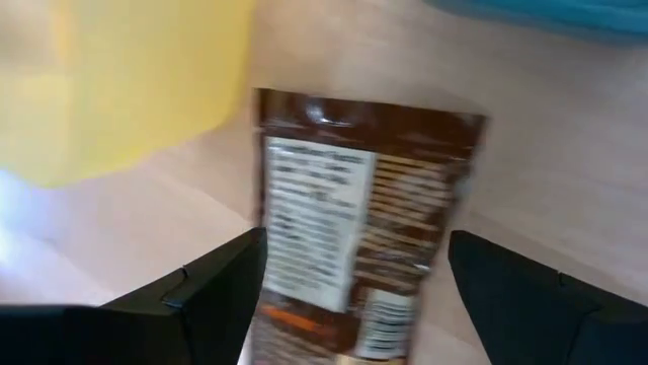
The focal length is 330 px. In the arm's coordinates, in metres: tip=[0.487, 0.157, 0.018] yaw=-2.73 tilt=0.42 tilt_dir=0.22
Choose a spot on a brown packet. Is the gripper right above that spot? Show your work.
Brown packet: pixel (366, 168)
Going straight down, the gripper lands at: (363, 235)
Offset right in the picture ~ 0.001 m
Offset up in the picture ~ 0.024 m
Picture right, in the arm's axes = (cos(yaw), sin(yaw)) = (cos(-2.73), sin(-2.73)) = (-0.916, -0.400)
Picture up, in the arm's axes = (-sin(yaw), cos(yaw)) = (0.400, -0.916)
Move = offset right * picture right + offset up * picture up = 0.001 * (-0.916, -0.400) + 0.024 * (0.400, -0.916) = (0.009, -0.022) m
Goal = tip + move = (0.487, 0.157) + (0.009, -0.022) = (0.496, 0.135) m
Length of the move = sqrt(0.009**2 + (-0.022)**2) = 0.024 m
Lined up (within 0.02 m)? 0.024 >= 0.02, so no
